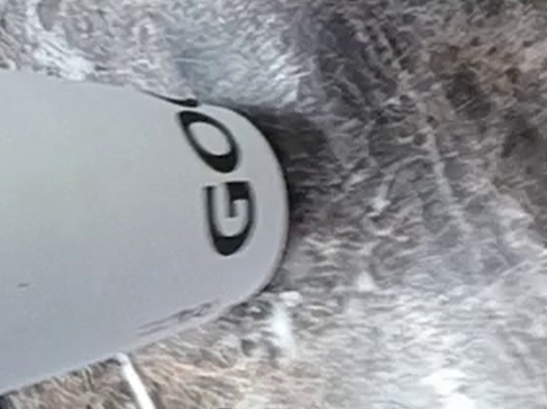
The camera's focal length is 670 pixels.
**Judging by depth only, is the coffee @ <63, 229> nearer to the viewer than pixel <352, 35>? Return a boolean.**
True

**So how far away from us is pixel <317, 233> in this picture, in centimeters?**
18 cm.

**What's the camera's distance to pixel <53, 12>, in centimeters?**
25 cm.

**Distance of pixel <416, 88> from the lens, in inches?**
6 in.

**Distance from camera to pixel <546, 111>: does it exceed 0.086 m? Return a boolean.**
True

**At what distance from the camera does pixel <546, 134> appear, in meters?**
0.14 m.

